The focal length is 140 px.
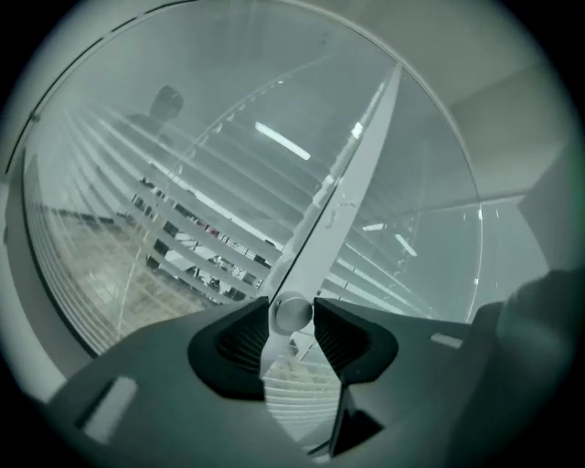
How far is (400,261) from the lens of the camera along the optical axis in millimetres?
205

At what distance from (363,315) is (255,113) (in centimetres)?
21.9

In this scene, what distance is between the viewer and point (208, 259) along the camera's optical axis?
12.1 cm

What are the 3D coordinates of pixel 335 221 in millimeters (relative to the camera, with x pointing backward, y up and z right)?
(-133, 10, 42)

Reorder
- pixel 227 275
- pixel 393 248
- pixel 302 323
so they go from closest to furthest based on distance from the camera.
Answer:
pixel 302 323 < pixel 227 275 < pixel 393 248

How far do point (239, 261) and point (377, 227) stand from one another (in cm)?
19.5

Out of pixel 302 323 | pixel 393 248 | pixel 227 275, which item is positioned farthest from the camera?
pixel 393 248

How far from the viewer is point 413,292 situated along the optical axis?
0.216m

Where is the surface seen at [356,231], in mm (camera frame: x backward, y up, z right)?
(-176, 0, 86)

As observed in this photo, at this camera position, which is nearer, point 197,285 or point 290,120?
point 197,285

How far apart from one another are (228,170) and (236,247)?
78mm

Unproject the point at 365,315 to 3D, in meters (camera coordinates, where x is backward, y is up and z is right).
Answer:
(-0.061, -0.045, 0.039)

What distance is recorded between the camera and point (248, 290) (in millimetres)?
129

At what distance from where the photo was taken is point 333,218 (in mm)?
133

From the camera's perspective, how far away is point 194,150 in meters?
0.116

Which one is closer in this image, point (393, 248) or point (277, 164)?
point (277, 164)

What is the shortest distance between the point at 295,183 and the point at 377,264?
0.549 ft

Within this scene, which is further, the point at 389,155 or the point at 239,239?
the point at 389,155

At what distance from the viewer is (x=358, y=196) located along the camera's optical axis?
0.458 feet

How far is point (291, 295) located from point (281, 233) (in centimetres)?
6.1

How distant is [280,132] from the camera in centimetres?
14.2

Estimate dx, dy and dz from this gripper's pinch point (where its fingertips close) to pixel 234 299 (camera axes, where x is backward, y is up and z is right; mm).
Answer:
(-15, -15, -66)

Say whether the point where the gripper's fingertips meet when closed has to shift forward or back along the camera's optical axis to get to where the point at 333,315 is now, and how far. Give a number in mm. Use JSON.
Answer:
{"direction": "back", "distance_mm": 35}

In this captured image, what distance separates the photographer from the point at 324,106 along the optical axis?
16.5cm

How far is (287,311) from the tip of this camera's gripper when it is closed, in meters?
0.019

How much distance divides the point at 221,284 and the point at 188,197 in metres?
0.092

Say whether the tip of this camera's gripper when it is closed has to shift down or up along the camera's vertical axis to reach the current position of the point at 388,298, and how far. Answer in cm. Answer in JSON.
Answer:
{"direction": "down", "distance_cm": 5.9}
